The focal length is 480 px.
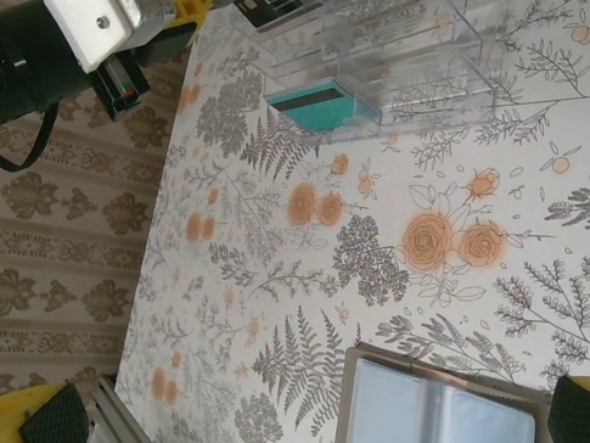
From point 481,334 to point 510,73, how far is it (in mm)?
164

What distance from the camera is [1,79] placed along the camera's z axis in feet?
0.881

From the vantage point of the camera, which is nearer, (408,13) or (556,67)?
(556,67)

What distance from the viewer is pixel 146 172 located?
778 mm

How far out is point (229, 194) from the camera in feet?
1.806

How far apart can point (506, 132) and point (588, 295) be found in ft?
0.357

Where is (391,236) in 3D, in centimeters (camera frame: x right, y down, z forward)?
(7.1, 1.1, 34.8)

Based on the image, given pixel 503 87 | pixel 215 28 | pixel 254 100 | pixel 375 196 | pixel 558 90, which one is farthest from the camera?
pixel 215 28

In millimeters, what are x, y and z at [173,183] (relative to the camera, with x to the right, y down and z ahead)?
(-173, -55, 686)

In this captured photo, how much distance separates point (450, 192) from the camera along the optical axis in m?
0.314

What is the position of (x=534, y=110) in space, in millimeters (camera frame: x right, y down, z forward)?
(143, -67, 277)

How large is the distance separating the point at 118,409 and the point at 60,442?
67.6 centimetres

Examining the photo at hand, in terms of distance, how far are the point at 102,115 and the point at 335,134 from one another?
0.459m

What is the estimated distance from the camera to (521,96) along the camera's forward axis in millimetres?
285

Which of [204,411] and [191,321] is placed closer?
[204,411]

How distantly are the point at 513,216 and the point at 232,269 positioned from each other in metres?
0.313

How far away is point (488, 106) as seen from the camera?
0.302 metres

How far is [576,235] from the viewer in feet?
0.808

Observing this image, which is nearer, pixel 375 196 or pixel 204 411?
pixel 375 196

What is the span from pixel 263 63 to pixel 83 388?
578mm

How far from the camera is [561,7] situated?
10.81 inches

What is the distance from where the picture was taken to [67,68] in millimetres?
283

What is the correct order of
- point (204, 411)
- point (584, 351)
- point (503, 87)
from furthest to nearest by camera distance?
point (204, 411) → point (503, 87) → point (584, 351)
